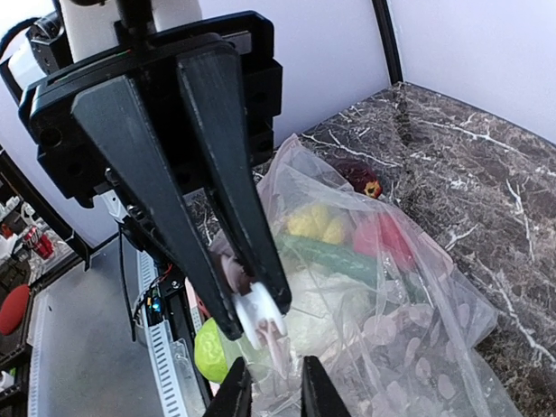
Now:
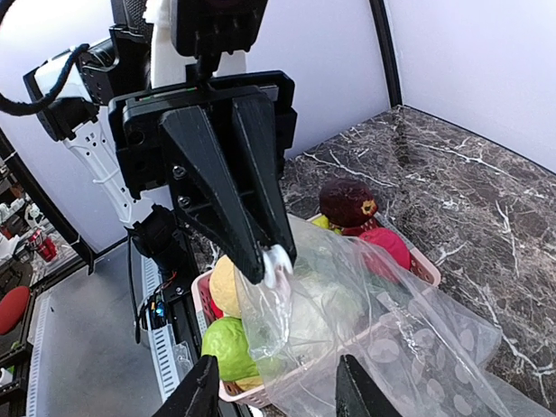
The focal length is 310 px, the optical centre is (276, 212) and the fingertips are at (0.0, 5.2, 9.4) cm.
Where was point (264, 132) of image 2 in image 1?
[224, 99]
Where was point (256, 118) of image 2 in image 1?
[212, 80]
